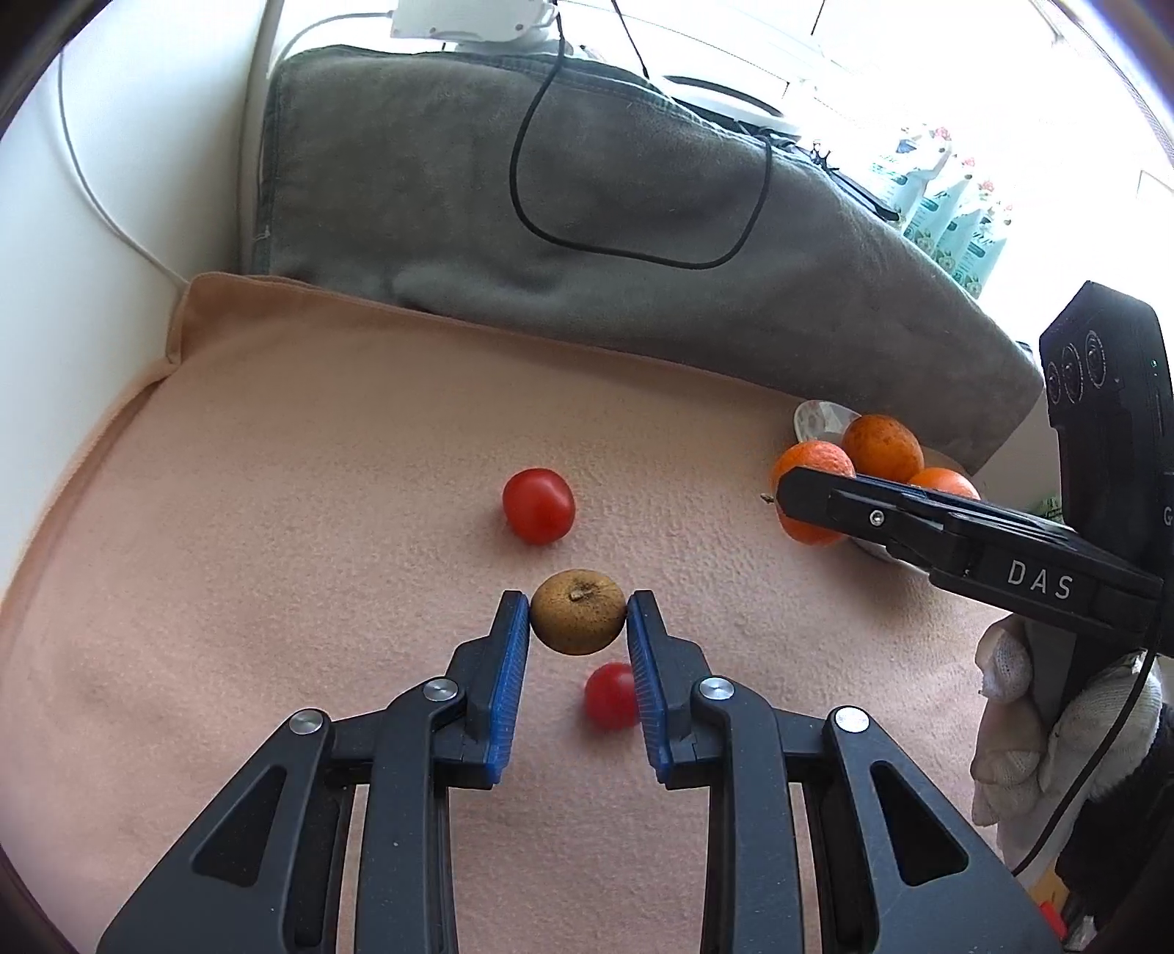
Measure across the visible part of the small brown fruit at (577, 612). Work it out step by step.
True size ≈ 2.3 cm
Edges: (577, 569), (577, 654)
Apparent size = 654 − 569 = 85 px
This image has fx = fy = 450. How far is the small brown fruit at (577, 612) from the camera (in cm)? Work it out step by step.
Distance from the camera = focal length × true size ÷ apparent size = 450 × 2.3 ÷ 85 = 12.2 cm
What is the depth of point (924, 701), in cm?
17.9
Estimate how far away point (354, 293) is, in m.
0.27
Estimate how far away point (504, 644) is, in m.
0.09
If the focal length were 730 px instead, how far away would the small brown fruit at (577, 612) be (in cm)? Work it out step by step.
Distance from the camera = focal length × true size ÷ apparent size = 730 × 2.3 ÷ 85 = 19.8 cm
